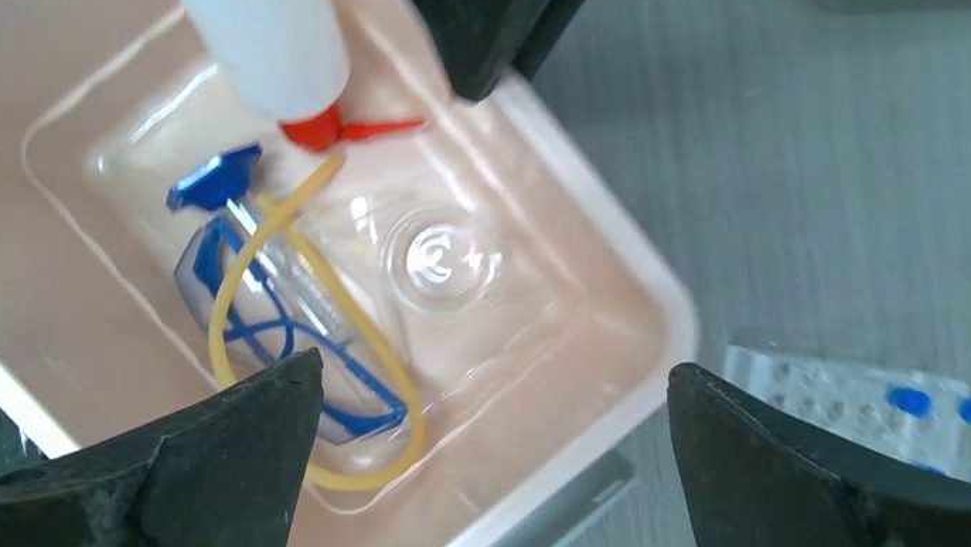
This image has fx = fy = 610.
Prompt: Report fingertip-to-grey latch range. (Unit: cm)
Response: approx. 25.8 centimetres

